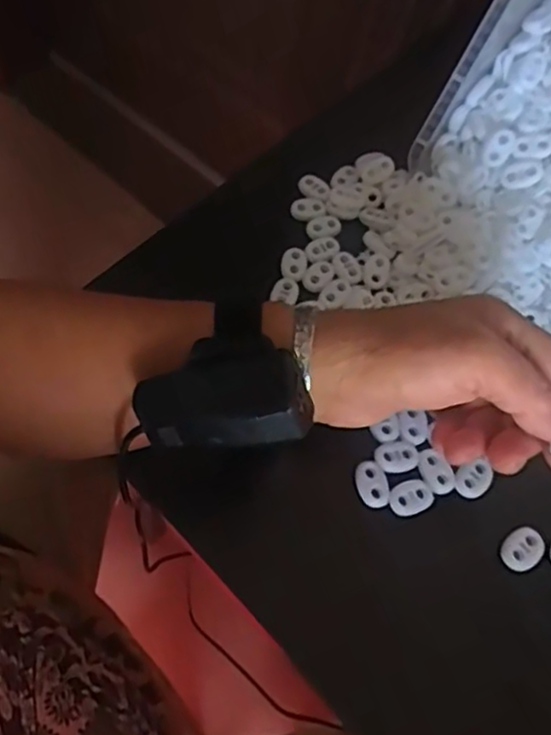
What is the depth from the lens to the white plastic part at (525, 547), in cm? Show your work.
Opposite edges: (522, 526), (522, 573)
Actual size across the view: about 2.3 cm
Size in the image = 573 - 526 = 47 px
Focal length: about 650 px
Depth = focal length * actual size / size in the image = 650 * 2.3 / 47 = 31.8 cm
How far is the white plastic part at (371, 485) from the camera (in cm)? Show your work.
Opposite edges: (366, 460), (378, 509)
Actual size across the view: about 2.5 cm
Size in the image = sqrt((378 - 366)^2 + (509 - 460)^2) = 50 px
Depth = focal length * actual size / size in the image = 650 * 2.5 / 50 = 32.5 cm
